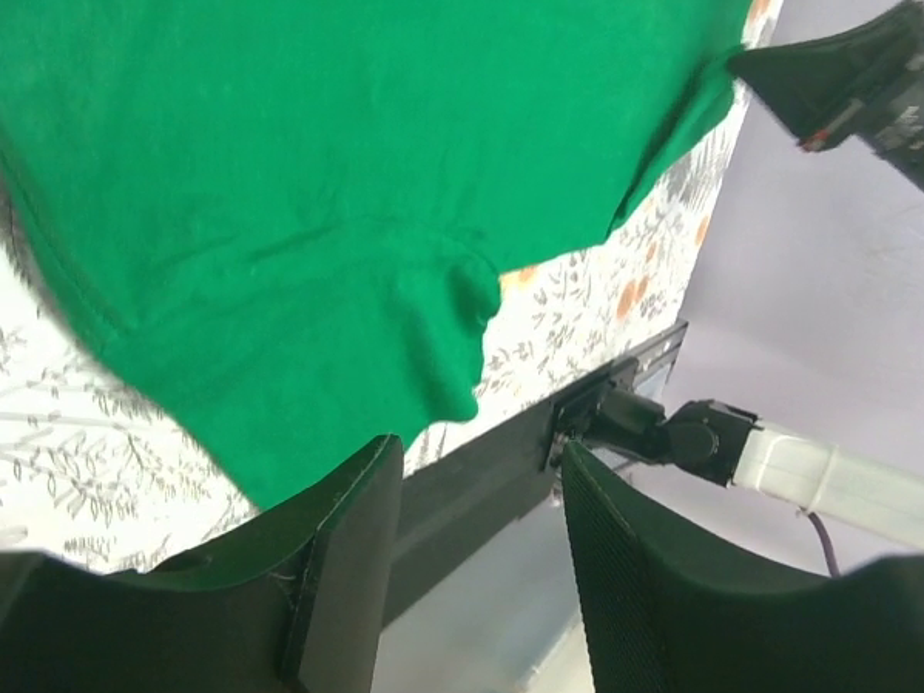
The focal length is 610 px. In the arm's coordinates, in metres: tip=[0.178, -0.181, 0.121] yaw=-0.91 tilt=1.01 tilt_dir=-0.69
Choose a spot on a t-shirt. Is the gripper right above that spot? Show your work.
T-shirt: at (279, 199)
Spot straight below the gripper: (209, 319)
Offset right in the image ~ 0.036 m
Offset up in the image ~ 0.027 m
Image right, in the arm's axes = (cos(yaw), sin(yaw)) = (cos(-0.91), sin(-0.91)) = (0.614, -0.790)
Image up, in the arm's axes = (-sin(yaw), cos(yaw)) = (0.790, 0.614)
Move = offset right * image right + offset up * image up = 0.036 * (0.614, -0.790) + 0.027 * (0.790, 0.614) = (0.043, -0.012) m
Goal = tip + move = (0.178, -0.181) + (0.043, -0.012) = (0.221, -0.193) m
Length of the move = sqrt(0.043**2 + (-0.012)**2) = 0.045 m
Lined up (within 0.02 m)? 0.045 >= 0.02, so no
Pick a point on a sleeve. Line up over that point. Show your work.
Sleeve: at (327, 343)
Spot straight below the gripper: (209, 319)
Offset right in the image ~ 0.045 m
Offset up in the image ~ -0.037 m
Image right, in the arm's axes = (cos(yaw), sin(yaw)) = (cos(-0.91), sin(-0.91)) = (0.614, -0.790)
Image up, in the arm's axes = (-sin(yaw), cos(yaw)) = (0.790, 0.614)
Move = offset right * image right + offset up * image up = 0.045 * (0.614, -0.790) + (-0.037) * (0.790, 0.614) = (-0.002, -0.058) m
Goal = tip + move = (0.178, -0.181) + (-0.002, -0.058) = (0.176, -0.239) m
Length of the move = sqrt((-0.002)**2 + (-0.058)**2) = 0.058 m
Lined up before the move (within 0.02 m)? 0.058 >= 0.02, so no
